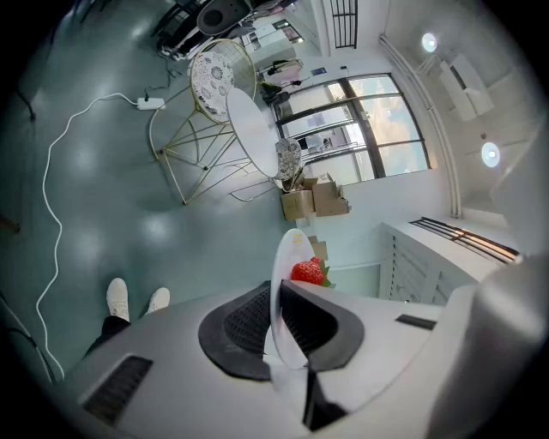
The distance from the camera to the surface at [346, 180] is 341 centimeters.
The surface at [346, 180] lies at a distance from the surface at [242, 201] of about 323 centimeters.
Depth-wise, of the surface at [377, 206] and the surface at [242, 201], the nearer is the surface at [242, 201].
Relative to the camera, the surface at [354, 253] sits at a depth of 331 centimeters.
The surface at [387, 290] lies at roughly 293 centimeters from the camera.
